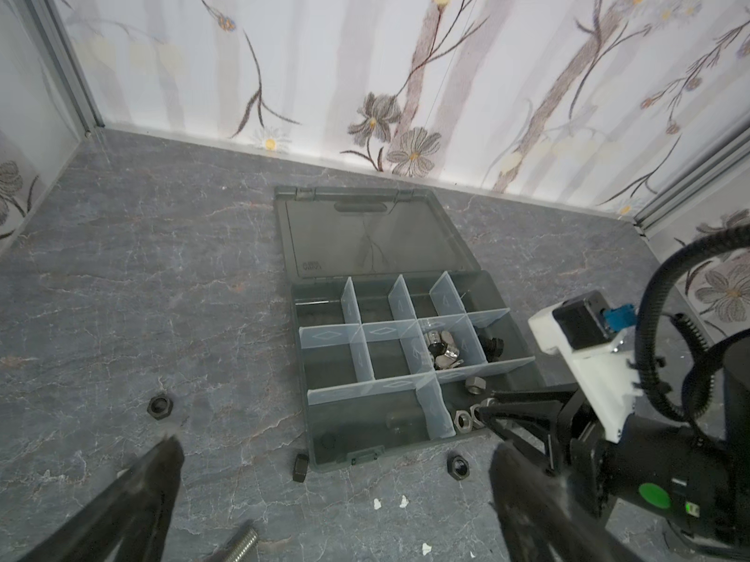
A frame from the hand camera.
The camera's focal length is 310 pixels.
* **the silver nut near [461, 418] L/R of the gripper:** right
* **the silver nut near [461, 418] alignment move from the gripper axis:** right 15.7 cm and down 22.9 cm
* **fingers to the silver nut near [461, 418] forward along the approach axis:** 20.8 cm
